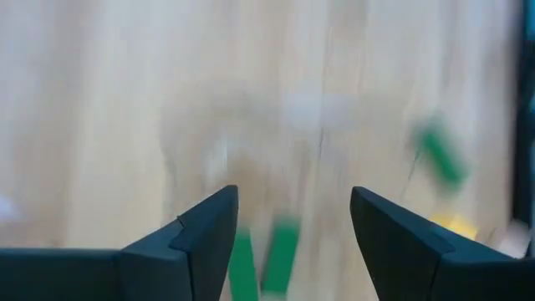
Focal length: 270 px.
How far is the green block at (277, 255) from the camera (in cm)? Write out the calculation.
Real size ≈ 2.7 cm
Endpoints: (268, 254), (293, 259)
Size in pixels = √((293 - 268)² + (259 - 254)²) = 25 px
Depth = focal length × real size / size in pixels = 270 × 2.7 / 25 = 29.2 cm
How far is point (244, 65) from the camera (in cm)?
30.6
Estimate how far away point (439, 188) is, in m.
0.322
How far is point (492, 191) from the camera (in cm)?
33.2
